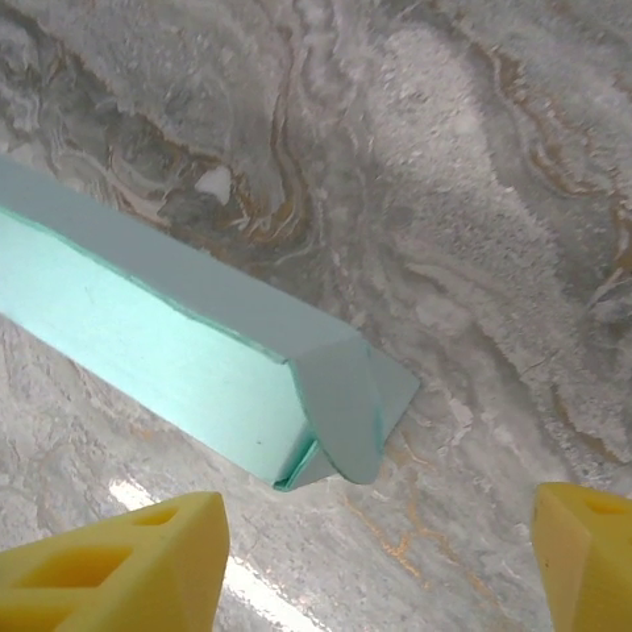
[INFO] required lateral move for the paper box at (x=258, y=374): left
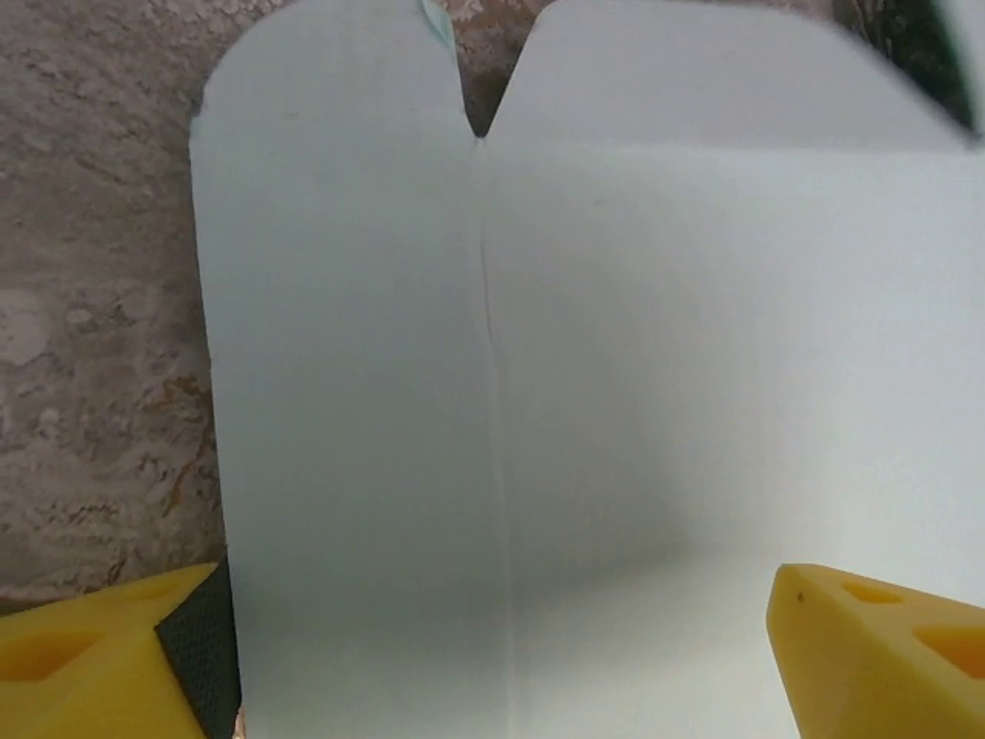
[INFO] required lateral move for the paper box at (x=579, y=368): right
